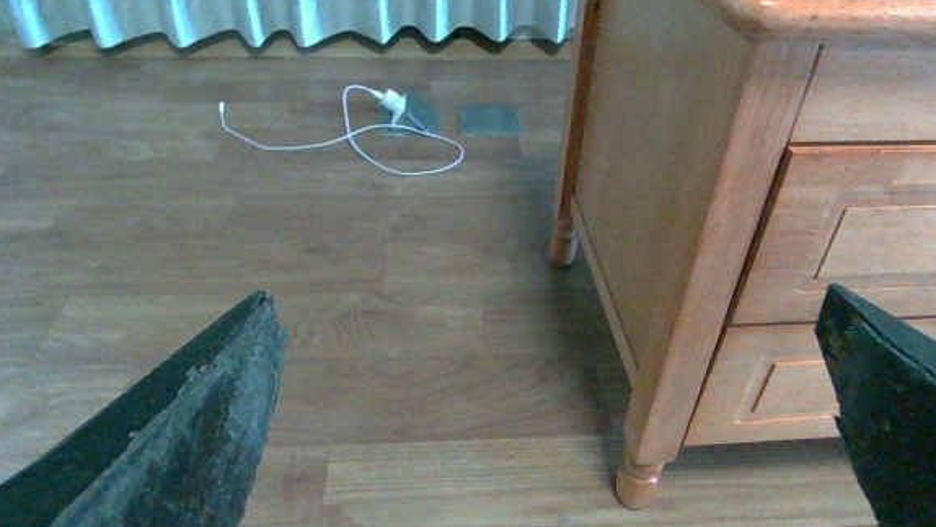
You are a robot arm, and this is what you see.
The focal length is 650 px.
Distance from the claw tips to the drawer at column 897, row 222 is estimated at 418 millimetres.
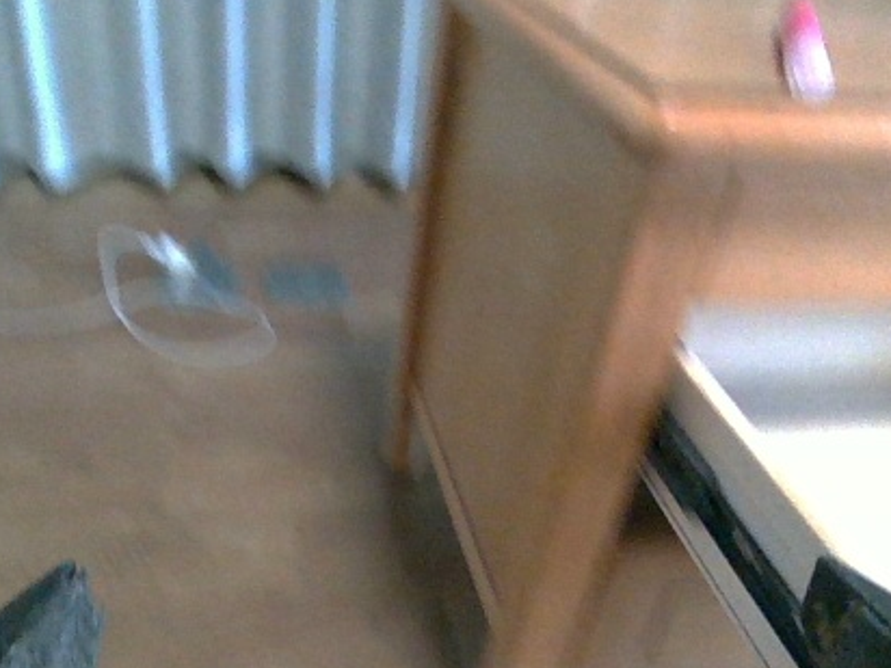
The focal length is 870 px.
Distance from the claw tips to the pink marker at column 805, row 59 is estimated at 337 millimetres.
